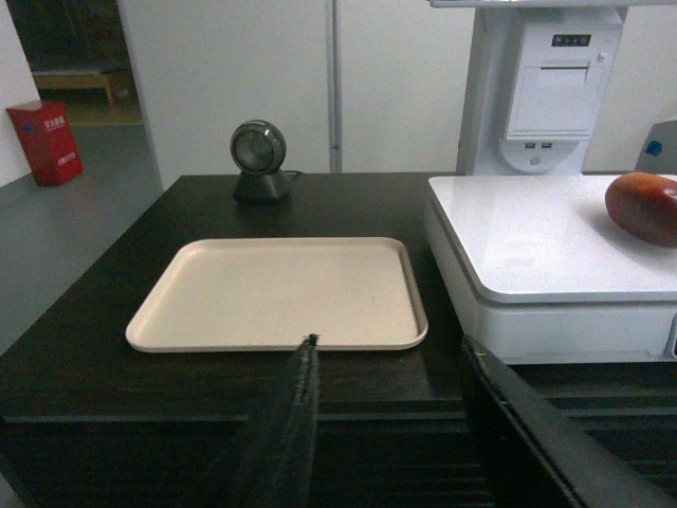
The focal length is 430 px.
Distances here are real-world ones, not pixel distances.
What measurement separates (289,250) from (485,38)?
15.54 inches

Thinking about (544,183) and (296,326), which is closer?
(296,326)

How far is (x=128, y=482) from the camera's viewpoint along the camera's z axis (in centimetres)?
38.3

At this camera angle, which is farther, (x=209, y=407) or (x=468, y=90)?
(x=468, y=90)

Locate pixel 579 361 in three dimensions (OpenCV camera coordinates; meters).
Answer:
(0.197, 0.085, 0.365)

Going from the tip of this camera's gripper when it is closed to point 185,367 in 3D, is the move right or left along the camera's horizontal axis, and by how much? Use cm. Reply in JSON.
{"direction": "left", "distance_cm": 16.2}

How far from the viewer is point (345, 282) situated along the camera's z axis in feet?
1.673

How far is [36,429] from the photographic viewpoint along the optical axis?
0.356 metres

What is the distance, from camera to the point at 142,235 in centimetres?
63.1

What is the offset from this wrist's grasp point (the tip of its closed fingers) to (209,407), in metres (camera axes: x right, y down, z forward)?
(-0.127, 0.099, 0.254)

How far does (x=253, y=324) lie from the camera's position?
44.5 centimetres

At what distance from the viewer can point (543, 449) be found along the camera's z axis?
0.213ft

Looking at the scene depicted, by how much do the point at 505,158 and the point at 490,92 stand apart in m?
0.097

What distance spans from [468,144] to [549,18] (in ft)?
0.637

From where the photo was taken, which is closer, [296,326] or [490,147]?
[296,326]

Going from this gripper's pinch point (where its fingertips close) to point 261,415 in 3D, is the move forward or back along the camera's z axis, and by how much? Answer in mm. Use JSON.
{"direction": "back", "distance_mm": 27}

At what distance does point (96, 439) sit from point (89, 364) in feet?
0.240

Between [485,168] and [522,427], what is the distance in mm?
632

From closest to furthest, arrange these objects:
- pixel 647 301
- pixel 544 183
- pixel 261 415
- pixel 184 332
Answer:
1. pixel 261 415
2. pixel 647 301
3. pixel 184 332
4. pixel 544 183

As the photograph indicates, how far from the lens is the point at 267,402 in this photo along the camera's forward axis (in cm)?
7.7

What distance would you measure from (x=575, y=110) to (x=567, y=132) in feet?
0.099

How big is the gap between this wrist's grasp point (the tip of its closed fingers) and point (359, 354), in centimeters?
31.3

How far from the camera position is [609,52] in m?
0.542

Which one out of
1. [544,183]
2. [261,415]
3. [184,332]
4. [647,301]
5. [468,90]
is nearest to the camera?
[261,415]

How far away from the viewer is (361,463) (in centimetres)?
37.3

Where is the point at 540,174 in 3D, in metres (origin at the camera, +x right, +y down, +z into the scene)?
(0.291, -0.138, 0.652)

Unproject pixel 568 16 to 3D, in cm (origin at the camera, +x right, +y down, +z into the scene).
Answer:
(26.9, -30.6, 52.3)
